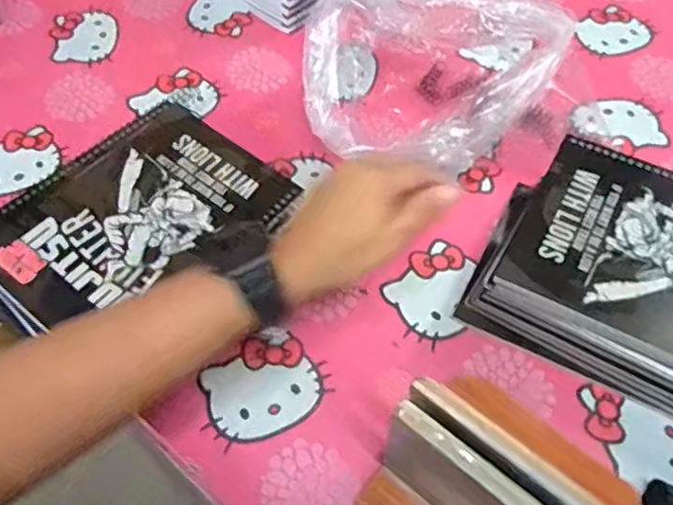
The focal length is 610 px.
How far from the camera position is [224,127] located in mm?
580

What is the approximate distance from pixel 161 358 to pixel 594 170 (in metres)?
0.329

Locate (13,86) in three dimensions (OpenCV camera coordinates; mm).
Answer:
(-318, -164, 609)

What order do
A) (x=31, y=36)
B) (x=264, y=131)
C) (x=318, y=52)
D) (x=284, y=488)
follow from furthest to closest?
(x=31, y=36) → (x=264, y=131) → (x=318, y=52) → (x=284, y=488)

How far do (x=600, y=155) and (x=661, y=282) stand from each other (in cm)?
11.0

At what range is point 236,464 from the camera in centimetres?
40.9

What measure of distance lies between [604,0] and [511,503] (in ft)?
1.919

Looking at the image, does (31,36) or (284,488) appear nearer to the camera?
(284,488)

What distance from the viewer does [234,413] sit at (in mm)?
428

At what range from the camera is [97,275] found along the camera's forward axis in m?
0.436

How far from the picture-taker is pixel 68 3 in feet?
2.210

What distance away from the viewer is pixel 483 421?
1.002 ft

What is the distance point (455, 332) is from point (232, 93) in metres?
0.322

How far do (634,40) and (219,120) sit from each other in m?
0.438

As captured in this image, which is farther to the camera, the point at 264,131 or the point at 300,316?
the point at 264,131

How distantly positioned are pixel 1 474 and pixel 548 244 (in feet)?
1.153

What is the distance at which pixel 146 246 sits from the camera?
449 millimetres

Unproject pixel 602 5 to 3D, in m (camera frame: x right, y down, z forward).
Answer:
(0.293, -0.272, 0.651)

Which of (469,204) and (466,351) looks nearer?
(466,351)

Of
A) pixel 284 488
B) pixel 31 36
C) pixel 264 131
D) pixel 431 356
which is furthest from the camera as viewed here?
pixel 31 36

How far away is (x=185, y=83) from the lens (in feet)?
1.990

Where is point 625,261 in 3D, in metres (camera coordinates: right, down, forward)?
(0.196, 0.006, 0.403)

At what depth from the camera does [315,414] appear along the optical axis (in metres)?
0.426
